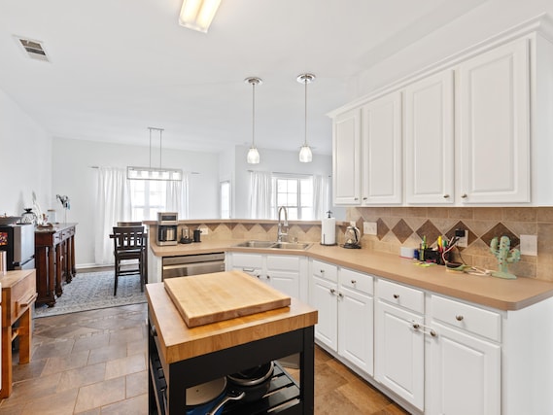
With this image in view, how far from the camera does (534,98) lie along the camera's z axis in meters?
1.50

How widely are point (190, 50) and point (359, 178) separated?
1.83 meters

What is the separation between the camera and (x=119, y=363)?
243 cm

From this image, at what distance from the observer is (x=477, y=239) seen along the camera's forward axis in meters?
1.99

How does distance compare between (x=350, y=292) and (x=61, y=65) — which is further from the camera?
(x=61, y=65)

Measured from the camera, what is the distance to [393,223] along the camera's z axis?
2.59 metres

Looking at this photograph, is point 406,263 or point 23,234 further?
point 23,234

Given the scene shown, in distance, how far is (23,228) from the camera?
2606 millimetres

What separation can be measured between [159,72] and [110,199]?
4041 millimetres

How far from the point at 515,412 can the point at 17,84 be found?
492 cm

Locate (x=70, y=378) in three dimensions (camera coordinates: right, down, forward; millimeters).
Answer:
(-1599, 1326, 2206)

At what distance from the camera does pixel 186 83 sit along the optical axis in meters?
3.14

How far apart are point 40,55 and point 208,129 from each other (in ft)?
8.83

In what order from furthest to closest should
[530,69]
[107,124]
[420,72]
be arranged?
[107,124]
[420,72]
[530,69]

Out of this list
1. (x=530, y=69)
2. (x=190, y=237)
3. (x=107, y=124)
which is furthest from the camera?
(x=107, y=124)

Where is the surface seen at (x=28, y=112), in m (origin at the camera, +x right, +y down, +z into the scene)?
(-3.53, -1.36, 4.05)

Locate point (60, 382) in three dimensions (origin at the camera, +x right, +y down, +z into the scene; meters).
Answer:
(-1.63, 1.32, 2.15)

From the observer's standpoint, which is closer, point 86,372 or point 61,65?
point 86,372

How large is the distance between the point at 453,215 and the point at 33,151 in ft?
18.8

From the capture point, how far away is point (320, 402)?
193 cm

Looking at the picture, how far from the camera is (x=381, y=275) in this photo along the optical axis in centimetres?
193

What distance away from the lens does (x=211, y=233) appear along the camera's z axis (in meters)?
3.68

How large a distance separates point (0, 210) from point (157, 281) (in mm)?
2204
